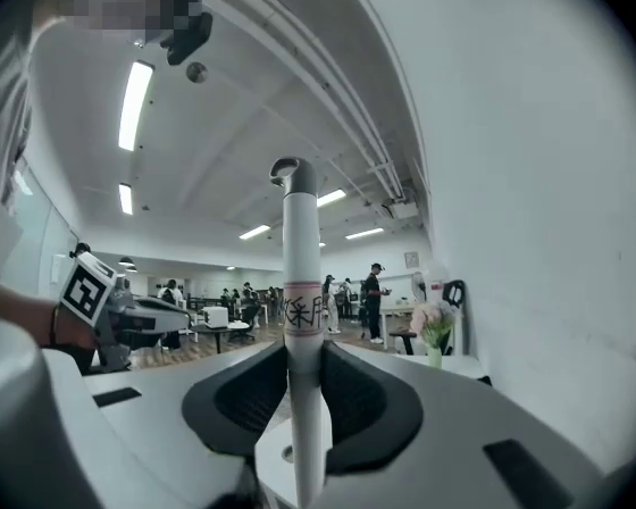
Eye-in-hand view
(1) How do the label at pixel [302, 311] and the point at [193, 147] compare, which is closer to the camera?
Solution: the label at pixel [302, 311]
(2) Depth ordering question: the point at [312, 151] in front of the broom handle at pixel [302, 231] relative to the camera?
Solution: nope
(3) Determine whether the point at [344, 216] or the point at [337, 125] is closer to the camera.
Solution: the point at [337, 125]
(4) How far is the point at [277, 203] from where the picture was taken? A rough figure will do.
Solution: roughly 4.7 m
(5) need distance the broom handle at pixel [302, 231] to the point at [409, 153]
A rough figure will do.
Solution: roughly 3.1 m
